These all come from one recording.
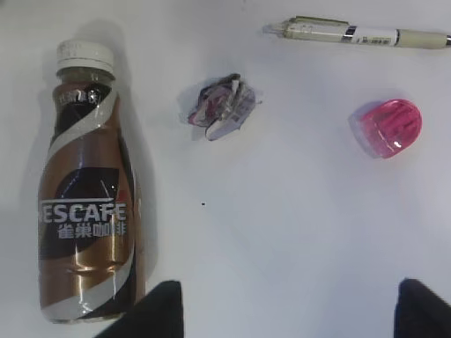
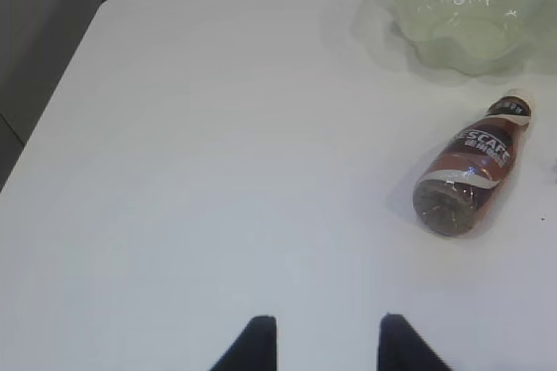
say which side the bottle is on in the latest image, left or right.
right

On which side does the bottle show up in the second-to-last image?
left

